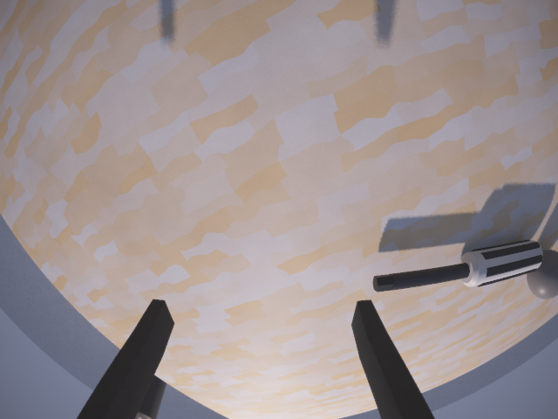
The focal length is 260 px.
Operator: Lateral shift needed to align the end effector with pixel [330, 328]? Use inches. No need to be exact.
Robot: Right 2 in.
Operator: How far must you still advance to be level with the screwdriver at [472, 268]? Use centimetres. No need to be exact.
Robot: Around 3 cm.
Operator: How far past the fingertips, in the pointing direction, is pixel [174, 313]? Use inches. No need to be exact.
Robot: Around 2 in.
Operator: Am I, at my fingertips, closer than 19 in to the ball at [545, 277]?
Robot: Yep.
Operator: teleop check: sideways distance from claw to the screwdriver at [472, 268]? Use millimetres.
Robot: Right 128 mm.
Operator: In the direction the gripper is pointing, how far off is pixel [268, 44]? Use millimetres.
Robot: Around 49 mm.
